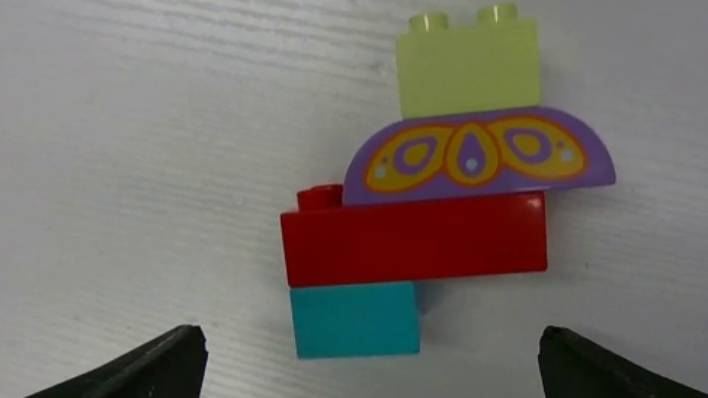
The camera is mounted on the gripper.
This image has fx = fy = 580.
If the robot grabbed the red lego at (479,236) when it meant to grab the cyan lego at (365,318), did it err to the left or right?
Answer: right
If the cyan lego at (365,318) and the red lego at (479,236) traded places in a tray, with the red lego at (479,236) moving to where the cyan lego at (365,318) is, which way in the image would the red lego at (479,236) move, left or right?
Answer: left
